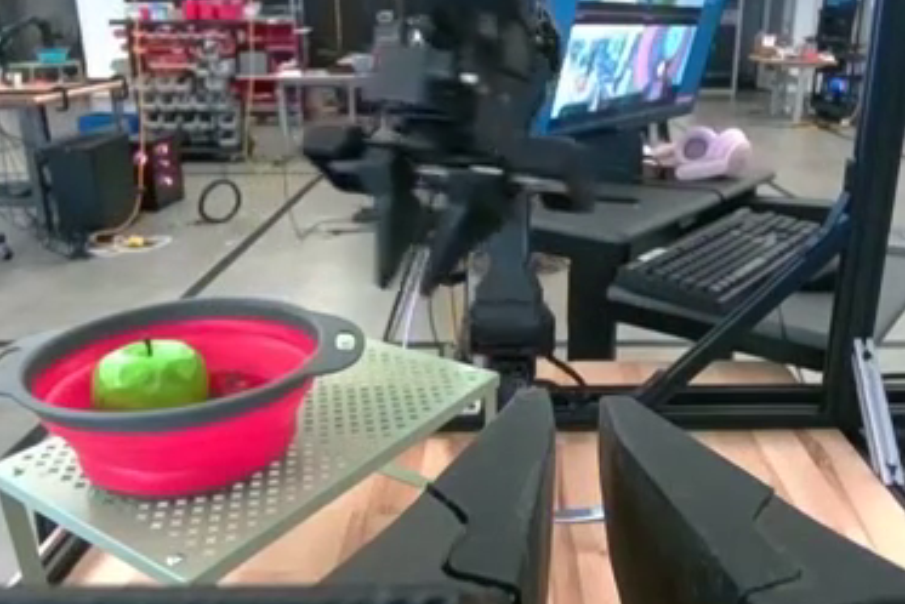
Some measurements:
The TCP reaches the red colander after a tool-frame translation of one hundred seventy-eight millimetres left, one hundred sixty-six millimetres down and two hundred sixty-two millimetres forward.
